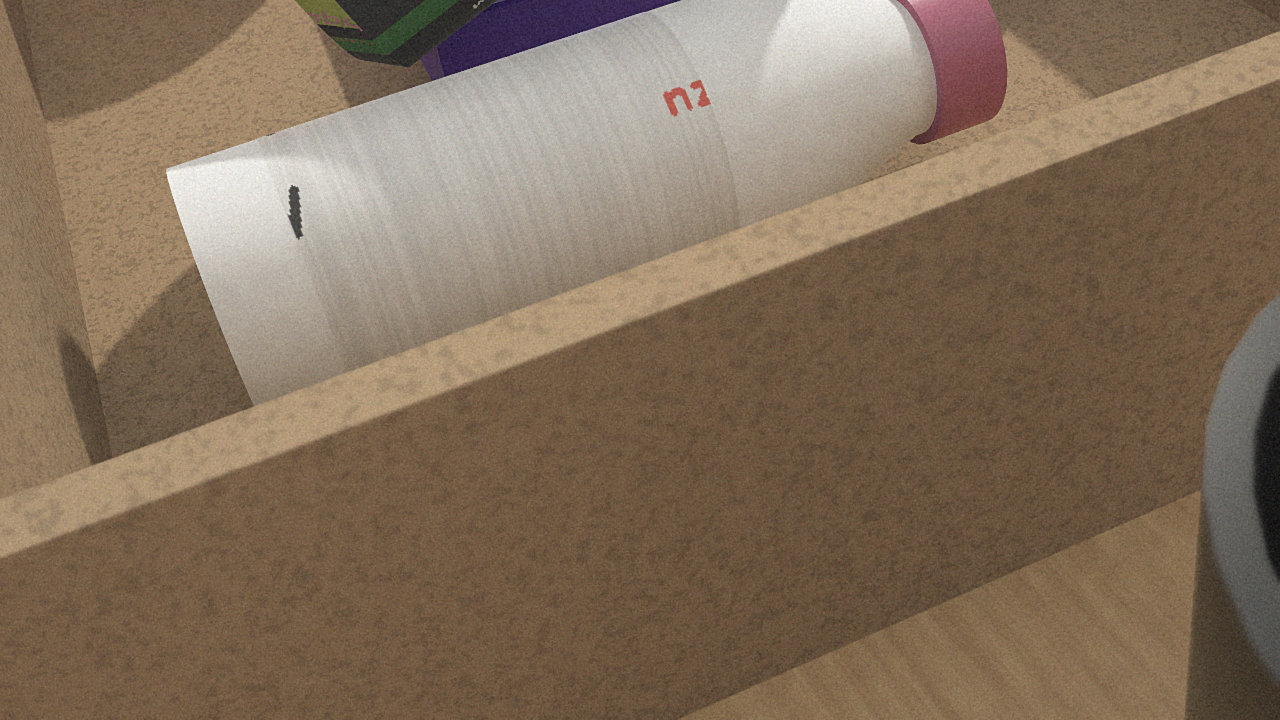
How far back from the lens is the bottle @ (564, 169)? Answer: Around 0.224 m.
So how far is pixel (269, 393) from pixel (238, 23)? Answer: Around 0.158 m.
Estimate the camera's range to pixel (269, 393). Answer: Around 0.221 m.
